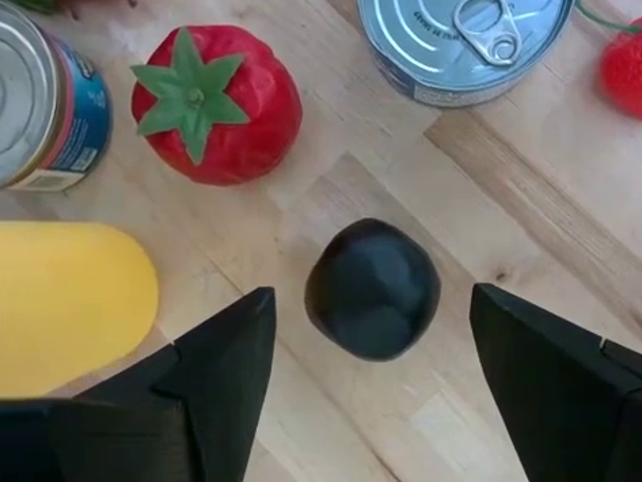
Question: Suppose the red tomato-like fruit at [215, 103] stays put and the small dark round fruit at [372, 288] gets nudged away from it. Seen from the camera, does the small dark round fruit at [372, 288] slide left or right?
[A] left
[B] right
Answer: [B] right

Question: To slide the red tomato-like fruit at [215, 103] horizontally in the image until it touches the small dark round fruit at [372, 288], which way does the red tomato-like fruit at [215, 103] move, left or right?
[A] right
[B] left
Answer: [A] right

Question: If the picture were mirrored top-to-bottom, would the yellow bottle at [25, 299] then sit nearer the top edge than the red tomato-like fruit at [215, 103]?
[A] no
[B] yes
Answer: [B] yes

